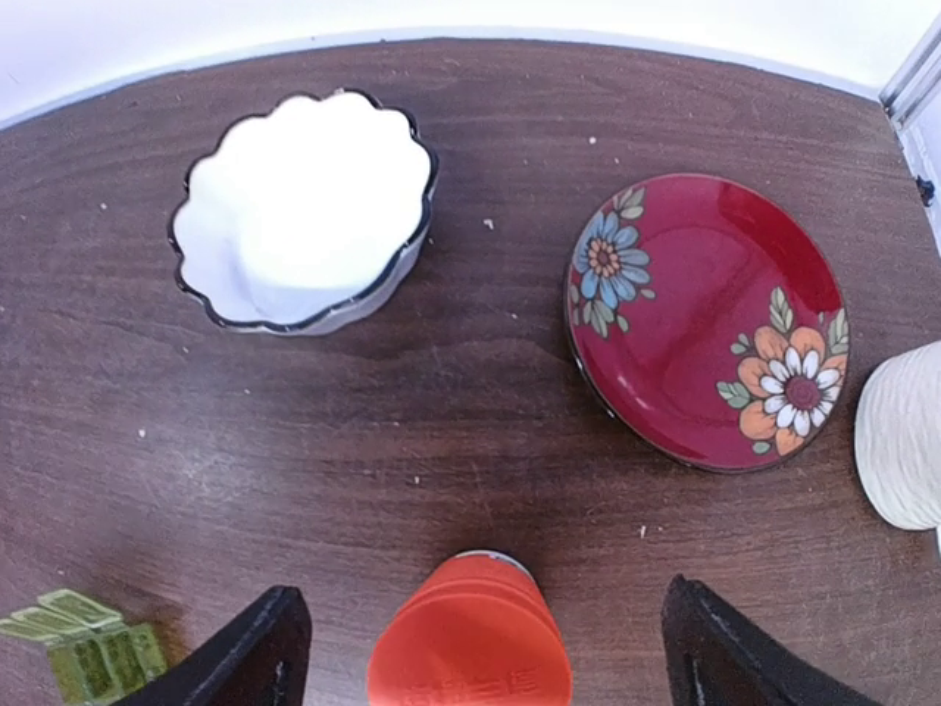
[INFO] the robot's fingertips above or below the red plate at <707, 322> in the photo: below
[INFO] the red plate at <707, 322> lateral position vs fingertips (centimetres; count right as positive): +11.3
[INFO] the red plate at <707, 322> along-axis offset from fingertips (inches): 6.2
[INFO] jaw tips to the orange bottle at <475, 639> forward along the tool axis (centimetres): 0.6
